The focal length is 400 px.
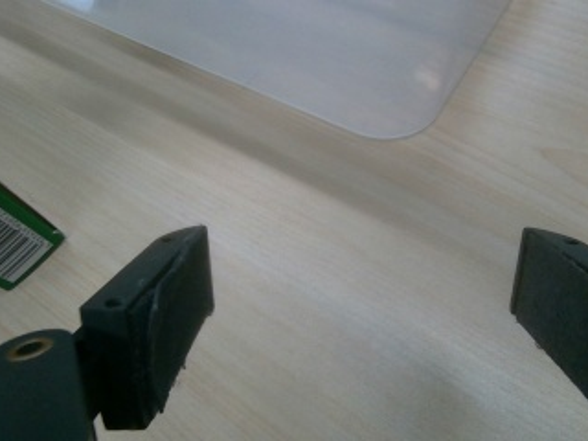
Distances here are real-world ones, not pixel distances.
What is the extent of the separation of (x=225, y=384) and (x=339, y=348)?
0.041 m

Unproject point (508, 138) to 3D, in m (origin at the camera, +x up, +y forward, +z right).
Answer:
(0.039, 0.182, 0.102)

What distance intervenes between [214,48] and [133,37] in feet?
0.170

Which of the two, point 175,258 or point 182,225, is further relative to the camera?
point 182,225

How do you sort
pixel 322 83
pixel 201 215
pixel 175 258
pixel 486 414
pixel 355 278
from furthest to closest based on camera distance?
1. pixel 322 83
2. pixel 201 215
3. pixel 355 278
4. pixel 486 414
5. pixel 175 258

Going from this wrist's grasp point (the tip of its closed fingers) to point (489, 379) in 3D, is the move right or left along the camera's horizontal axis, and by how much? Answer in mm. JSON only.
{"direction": "right", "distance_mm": 49}

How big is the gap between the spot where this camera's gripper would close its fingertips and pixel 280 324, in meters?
0.052

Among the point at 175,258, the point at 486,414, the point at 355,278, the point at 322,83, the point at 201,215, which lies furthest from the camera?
the point at 322,83

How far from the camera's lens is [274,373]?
0.138 metres

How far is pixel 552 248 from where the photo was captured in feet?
0.259

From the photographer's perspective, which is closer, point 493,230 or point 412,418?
point 412,418

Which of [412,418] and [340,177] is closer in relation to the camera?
[412,418]

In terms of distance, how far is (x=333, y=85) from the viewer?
0.210 m

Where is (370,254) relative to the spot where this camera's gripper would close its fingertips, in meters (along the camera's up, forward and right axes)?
(-0.007, 0.046, 0.013)

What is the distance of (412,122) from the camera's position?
0.631 ft

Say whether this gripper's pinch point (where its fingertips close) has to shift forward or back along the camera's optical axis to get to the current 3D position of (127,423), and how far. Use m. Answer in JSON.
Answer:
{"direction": "back", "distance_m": 0.042}

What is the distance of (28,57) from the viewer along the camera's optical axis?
24.1 cm

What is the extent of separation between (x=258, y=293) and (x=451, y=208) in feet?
0.287

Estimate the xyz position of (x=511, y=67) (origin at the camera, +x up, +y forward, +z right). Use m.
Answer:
(0.084, 0.208, 0.119)

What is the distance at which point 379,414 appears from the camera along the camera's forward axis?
128 millimetres

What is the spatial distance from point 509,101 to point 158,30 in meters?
0.204

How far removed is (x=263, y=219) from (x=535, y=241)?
10.9cm

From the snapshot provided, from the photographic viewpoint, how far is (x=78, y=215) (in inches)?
7.07

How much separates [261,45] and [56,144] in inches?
4.70

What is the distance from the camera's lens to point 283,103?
20.5 cm

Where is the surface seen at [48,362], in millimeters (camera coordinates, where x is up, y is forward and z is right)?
(-20, 60, -35)

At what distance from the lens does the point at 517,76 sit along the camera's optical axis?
0.668ft
